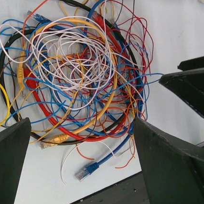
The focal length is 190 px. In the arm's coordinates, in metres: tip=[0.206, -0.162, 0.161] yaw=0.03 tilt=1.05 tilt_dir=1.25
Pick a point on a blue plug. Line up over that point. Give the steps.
Blue plug: pixel (89, 170)
Spot straight below the gripper: (30, 118)
Offset right in the image: about 0.099 m
Offset up in the image: about -0.092 m
Image right, in the arm's axes = (cos(yaw), sin(yaw)) = (cos(0.03), sin(0.03)) = (1.000, 0.030)
Image up, in the arm's axes = (-sin(yaw), cos(yaw)) = (-0.030, 1.000)
Move = offset right * image right + offset up * image up = 0.099 * (1.000, 0.030) + (-0.092) * (-0.030, 1.000) = (0.102, -0.089) m
Target = tip + move = (0.206, -0.162) + (0.102, -0.089) = (0.308, -0.251) m
Length of the move = sqrt(0.102^2 + (-0.089)^2) = 0.135 m
Lined up before the move (within 0.02 m)? 0.135 >= 0.02, so no
